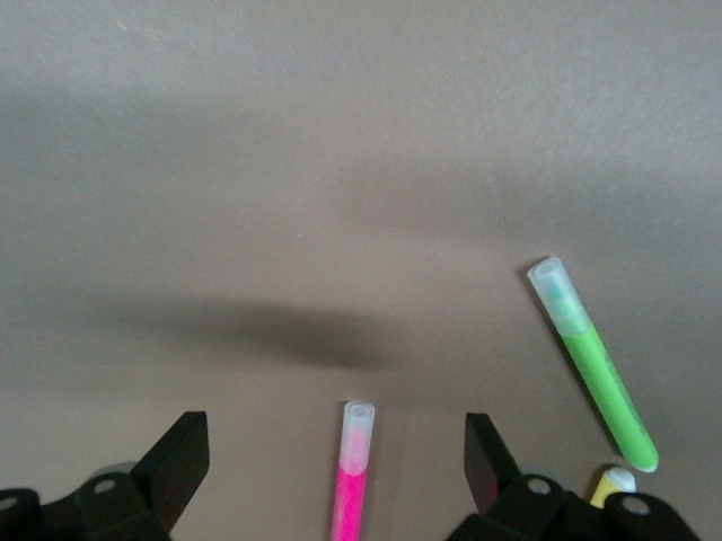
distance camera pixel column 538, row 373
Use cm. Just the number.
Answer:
22.0
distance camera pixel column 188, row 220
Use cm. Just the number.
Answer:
19.4
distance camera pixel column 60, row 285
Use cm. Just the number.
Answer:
20.5
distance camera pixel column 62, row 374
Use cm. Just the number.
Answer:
22.1
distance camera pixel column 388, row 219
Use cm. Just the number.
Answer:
19.4
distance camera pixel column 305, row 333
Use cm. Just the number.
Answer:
21.3
